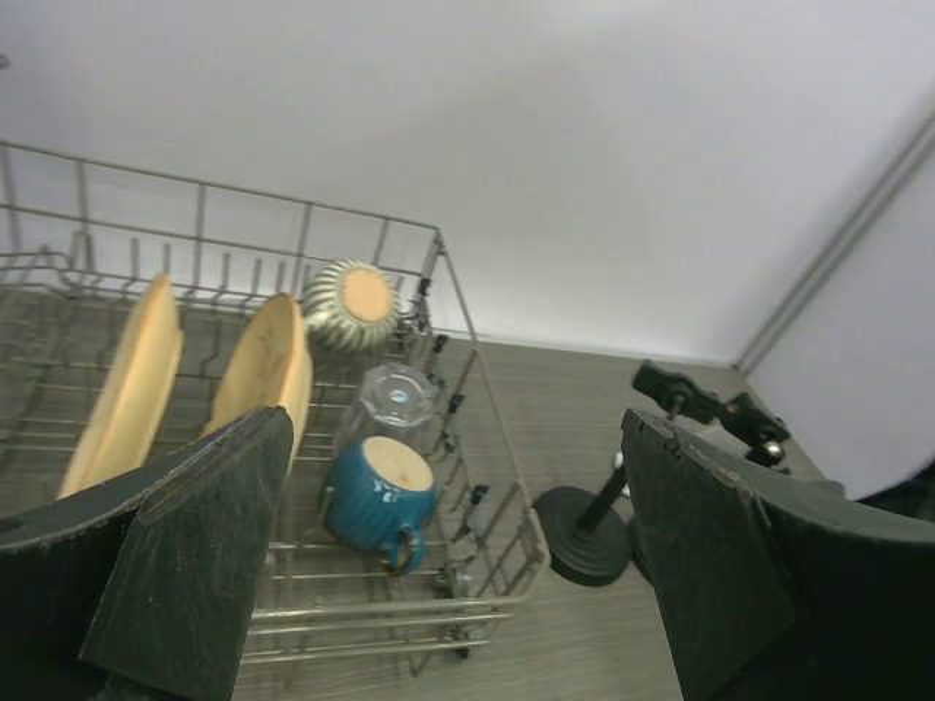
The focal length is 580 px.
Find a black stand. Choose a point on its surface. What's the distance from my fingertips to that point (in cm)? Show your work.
Where the fingertips would meet: pixel (455, 424), depth ≈ 14.9 cm
Black stand: pixel (582, 526), depth ≈ 58.0 cm
Forward = object depth - fingertip depth = 58.0 - 14.9 = 43.1 cm
Right of the fingertips ≈ 11.8 cm
Down from the fingertips ≈ 15.7 cm
Distance = √(forward² + right² + down²) = √(43.1² + 11.8² + 15.7²) = 47.4 cm
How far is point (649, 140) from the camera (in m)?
0.708
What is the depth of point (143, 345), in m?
0.323
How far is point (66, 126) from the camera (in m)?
0.547
